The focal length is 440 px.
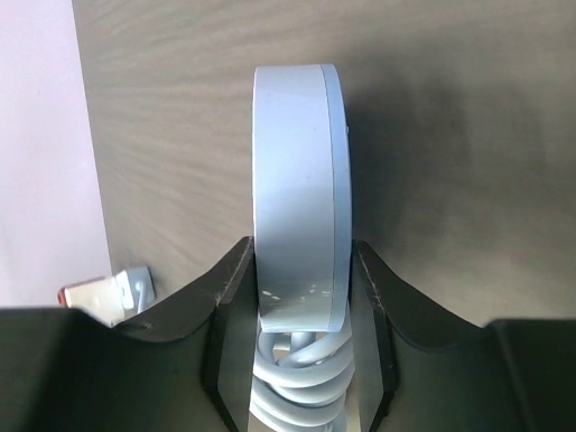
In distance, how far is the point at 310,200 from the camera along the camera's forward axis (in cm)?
12.1

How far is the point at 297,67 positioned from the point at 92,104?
1.896ft

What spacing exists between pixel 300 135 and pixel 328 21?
98 millimetres

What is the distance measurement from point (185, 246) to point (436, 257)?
286 millimetres

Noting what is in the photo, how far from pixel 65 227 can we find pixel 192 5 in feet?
1.72

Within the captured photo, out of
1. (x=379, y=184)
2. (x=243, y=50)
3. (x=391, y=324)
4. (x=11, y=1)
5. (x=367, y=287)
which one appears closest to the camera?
(x=391, y=324)

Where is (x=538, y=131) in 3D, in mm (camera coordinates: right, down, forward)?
(76, -26, 128)

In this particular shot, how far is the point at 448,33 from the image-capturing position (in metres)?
0.15

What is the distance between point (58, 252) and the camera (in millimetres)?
718

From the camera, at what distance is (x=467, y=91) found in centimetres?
14.4

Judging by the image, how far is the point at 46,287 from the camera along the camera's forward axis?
2.368ft

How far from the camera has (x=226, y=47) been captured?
27.7 cm

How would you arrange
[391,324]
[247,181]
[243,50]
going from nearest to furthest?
[391,324] → [243,50] → [247,181]

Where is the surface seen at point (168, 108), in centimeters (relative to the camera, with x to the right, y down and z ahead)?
(-10.3, -9.4, 38.2)

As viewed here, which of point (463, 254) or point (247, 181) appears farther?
point (247, 181)

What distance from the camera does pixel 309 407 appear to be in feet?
0.60

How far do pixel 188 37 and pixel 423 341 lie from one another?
314 millimetres

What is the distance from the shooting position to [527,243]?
0.454 feet

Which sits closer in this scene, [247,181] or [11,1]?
[247,181]

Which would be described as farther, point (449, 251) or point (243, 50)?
point (243, 50)

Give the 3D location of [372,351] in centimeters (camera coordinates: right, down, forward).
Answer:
(1.8, 2.9, 9.3)

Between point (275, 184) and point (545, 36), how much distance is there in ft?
0.29

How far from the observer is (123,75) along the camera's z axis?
47.7cm
